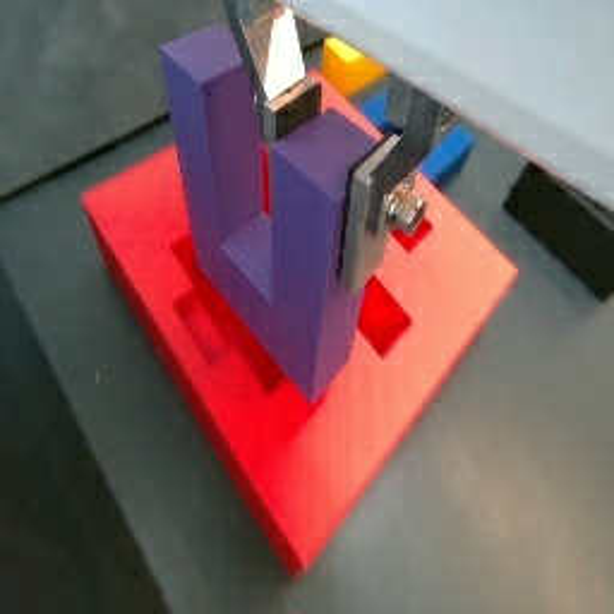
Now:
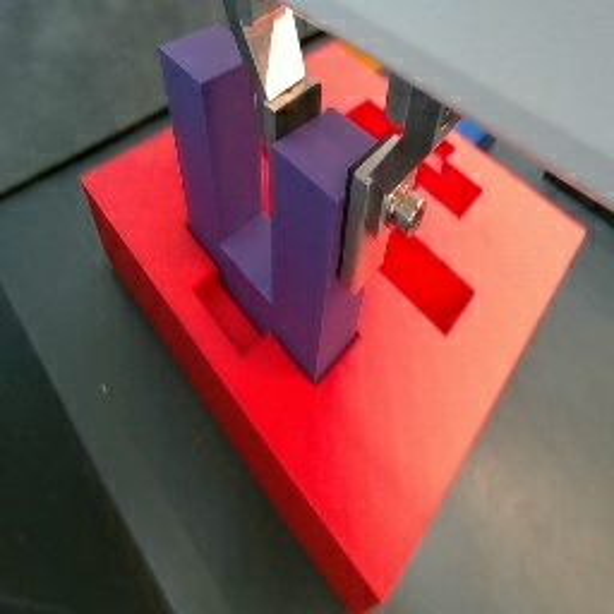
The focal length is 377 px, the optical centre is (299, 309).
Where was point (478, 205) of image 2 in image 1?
[427, 242]
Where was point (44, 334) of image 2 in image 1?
[47, 327]
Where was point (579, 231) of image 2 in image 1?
[512, 270]
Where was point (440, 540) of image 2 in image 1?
[371, 524]
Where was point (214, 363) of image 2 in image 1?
[190, 370]
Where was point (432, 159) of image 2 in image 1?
hidden
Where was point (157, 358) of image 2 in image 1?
[144, 354]
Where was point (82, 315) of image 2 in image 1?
[80, 312]
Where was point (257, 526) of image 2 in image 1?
[222, 502]
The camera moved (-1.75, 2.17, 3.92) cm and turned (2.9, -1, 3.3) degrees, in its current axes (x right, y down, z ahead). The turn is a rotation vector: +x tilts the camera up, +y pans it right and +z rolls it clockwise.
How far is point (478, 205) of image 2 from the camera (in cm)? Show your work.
Match in image 1: (427, 242)
Lens distortion: small, but non-square pixels can throw off triangulation
Estimated depth ≈ 24.8 cm
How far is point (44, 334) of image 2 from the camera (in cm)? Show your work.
Match in image 1: (47, 327)
Lens distortion: small
With the camera's turn undone = (47, 327) rotated by (-2.9, 1, -3.3) degrees = (57, 360)
Parallax in y = 360 - 334 = 26 px
Pixels from centre = 360 - 309 = 51 px
Depth = (focal length × move down - pixels from centre × move ahead) / parallax = (377 × 2.17 - 51 × 3.92) / 26 = (818.09 - 199.92) / 26 = 618.17 / 26 = 23.8 cm
